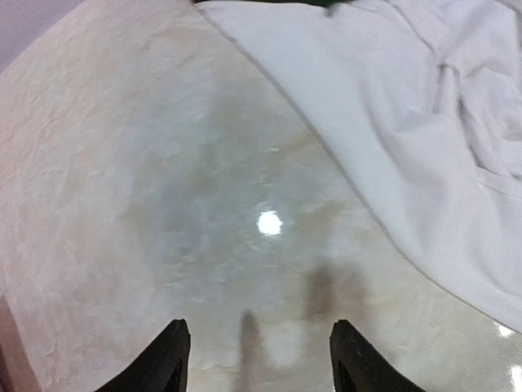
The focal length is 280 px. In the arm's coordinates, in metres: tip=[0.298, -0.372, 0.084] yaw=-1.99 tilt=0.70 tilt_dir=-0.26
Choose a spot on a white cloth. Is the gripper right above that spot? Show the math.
White cloth: at (404, 85)
Going straight down, the gripper lands at: (275, 304)
Offset right in the picture ≈ 0.107 m
Offset up in the picture ≈ 0.160 m
Picture right, in the arm's axes = (cos(yaw), sin(yaw)) = (cos(-1.99), sin(-1.99)) = (-0.407, -0.913)
Picture up, in the arm's axes = (-sin(yaw), cos(yaw)) = (0.913, -0.407)
Move = offset right × picture right + offset up × picture up = 0.107 × (-0.407, -0.913) + 0.160 × (0.913, -0.407) = (0.103, -0.163) m
New position = tip + move = (0.298, -0.372) + (0.103, -0.163) = (0.401, -0.535) m
Distance to move = √(0.103² + (-0.163)²) = 0.193 m
Lined up (within 0.02 m)? 0.193 ≥ 0.02, so no
